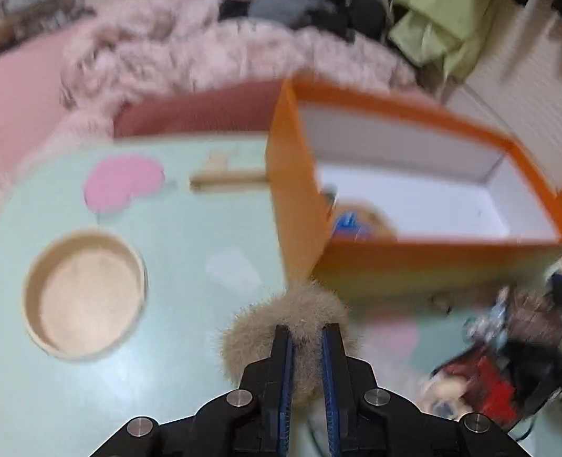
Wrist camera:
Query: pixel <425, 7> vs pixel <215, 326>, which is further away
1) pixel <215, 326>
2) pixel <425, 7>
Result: 2
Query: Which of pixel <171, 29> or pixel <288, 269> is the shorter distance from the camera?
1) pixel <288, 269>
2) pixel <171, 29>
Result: 1
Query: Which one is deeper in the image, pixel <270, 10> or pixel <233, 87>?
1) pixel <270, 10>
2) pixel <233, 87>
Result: 1
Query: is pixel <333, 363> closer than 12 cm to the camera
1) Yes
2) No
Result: 1
